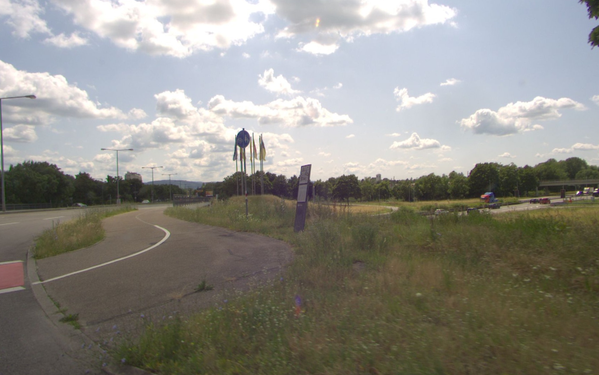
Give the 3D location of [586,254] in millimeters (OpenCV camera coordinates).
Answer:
(4279, 953, 5145)

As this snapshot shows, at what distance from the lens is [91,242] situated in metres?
9.96

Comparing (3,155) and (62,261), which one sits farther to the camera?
(3,155)

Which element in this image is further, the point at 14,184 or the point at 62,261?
the point at 14,184

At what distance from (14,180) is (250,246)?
74947 millimetres

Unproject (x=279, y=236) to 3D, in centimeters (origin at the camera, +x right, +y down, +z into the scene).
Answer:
(-53, 128, 943)

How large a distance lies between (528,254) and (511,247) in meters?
0.69

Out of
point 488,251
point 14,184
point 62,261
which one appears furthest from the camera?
point 14,184

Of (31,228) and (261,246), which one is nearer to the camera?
(261,246)

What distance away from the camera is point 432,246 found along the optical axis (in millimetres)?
7065

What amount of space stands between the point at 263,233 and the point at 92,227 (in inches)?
234

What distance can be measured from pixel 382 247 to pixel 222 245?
4041 mm

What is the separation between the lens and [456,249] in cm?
631

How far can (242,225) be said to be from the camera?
1174 centimetres

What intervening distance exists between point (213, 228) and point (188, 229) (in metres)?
0.89

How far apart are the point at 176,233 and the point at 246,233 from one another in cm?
251

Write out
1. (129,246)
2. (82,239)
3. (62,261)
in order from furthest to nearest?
(82,239) > (129,246) > (62,261)

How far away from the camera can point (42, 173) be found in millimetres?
69795

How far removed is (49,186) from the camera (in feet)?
228

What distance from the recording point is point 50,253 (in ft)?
28.6

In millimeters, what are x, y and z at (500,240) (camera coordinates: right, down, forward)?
(3552, 901, 6109)

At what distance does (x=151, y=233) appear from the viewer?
11.6 metres

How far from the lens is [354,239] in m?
7.66
